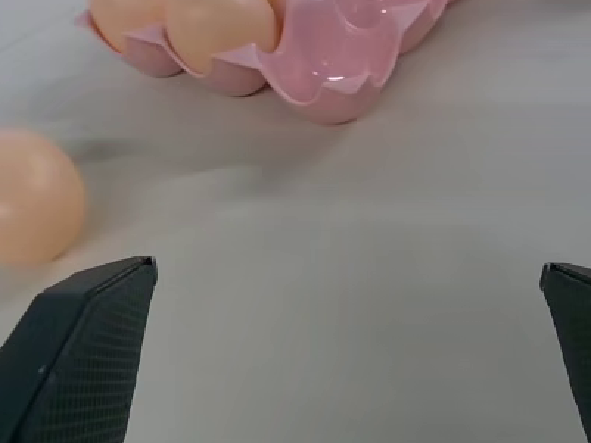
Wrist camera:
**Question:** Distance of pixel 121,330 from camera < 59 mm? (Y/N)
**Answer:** N

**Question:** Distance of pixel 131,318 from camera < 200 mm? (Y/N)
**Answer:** Y

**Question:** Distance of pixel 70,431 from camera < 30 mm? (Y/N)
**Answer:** N

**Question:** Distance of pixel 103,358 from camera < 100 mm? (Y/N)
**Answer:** Y

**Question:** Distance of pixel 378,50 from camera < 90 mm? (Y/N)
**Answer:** N

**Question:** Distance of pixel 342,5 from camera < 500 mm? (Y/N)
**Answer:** Y

